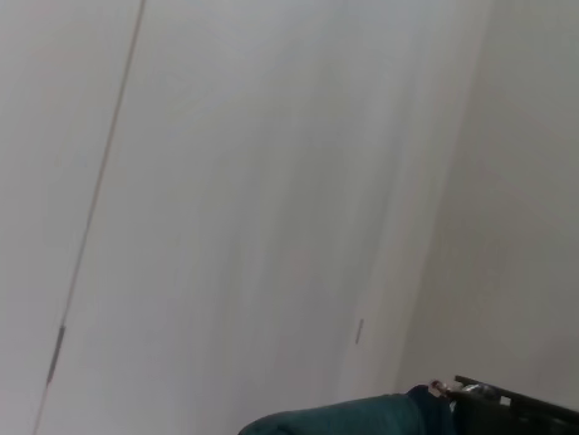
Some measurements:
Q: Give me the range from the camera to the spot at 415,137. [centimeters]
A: 127.7 cm.
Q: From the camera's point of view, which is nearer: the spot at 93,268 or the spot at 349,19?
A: The spot at 93,268.
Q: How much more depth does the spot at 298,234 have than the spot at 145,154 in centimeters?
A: 30.5 cm.
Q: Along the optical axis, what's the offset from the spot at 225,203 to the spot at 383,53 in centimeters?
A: 31.2 cm.
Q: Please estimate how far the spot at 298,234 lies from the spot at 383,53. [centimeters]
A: 30.2 cm.
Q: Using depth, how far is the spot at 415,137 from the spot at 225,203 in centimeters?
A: 62.6 cm.
